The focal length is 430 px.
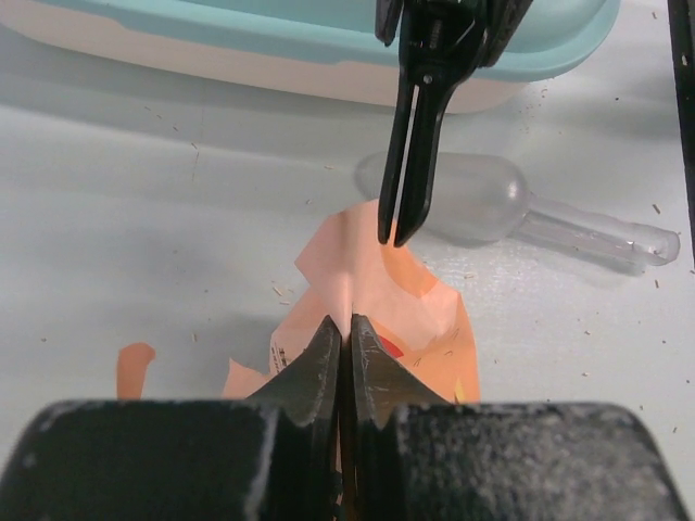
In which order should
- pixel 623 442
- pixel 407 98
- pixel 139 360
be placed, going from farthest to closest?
pixel 139 360 → pixel 407 98 → pixel 623 442

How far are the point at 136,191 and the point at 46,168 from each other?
0.06 meters

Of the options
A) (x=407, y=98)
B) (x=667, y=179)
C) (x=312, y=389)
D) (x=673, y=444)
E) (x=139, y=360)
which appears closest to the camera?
(x=312, y=389)

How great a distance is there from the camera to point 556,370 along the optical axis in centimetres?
30.4

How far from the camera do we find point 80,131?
30.3 cm

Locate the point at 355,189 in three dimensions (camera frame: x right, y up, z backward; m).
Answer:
(0.003, 0.055, -0.316)

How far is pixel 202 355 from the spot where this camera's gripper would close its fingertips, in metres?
0.17

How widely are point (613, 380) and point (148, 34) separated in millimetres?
381

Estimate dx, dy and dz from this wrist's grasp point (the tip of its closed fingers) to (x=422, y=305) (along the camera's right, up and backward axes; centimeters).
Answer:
(3.3, -0.1, -3.6)

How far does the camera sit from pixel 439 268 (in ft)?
1.02

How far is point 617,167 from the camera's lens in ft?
1.14

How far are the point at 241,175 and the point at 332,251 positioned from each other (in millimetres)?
186

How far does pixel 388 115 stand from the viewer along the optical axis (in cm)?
33.2

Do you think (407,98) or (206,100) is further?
(206,100)

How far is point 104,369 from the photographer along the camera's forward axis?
27.1 cm

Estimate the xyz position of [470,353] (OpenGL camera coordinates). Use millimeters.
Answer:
(67, -50, -237)

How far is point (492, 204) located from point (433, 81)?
0.20 meters

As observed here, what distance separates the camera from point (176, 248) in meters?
0.29

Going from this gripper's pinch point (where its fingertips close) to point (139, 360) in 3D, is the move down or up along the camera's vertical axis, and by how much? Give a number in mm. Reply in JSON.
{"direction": "down", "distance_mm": 45}

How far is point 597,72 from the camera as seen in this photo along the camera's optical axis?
36.5cm

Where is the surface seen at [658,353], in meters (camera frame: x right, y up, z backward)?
(0.231, -0.067, -0.316)

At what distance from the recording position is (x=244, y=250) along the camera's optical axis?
0.30 m

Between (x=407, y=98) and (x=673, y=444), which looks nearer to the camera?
(x=407, y=98)

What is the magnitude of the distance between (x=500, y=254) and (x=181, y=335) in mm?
234

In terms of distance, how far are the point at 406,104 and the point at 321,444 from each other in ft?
0.30

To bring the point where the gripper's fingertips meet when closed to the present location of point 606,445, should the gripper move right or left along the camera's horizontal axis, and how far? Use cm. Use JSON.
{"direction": "right", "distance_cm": 2.1}

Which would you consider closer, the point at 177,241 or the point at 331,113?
the point at 177,241
